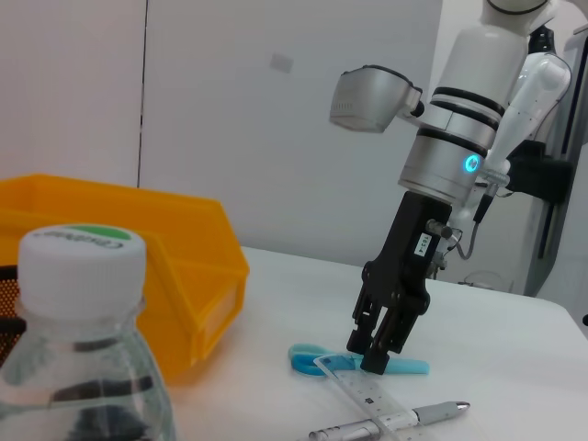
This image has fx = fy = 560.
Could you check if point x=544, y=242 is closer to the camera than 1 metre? no
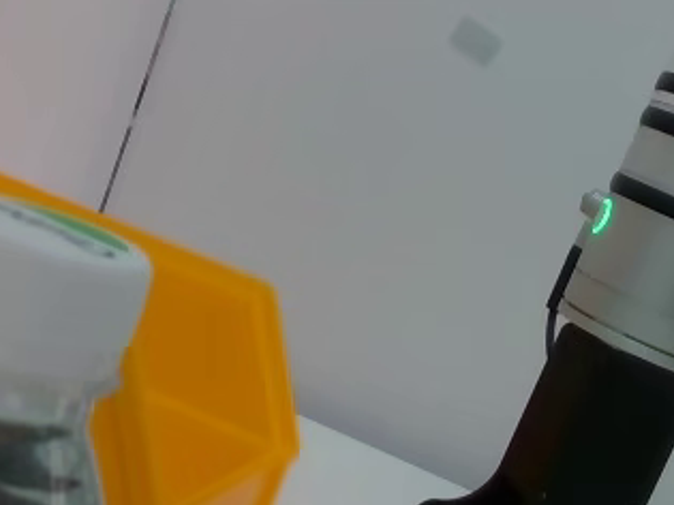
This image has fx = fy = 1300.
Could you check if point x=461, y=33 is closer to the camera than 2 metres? yes
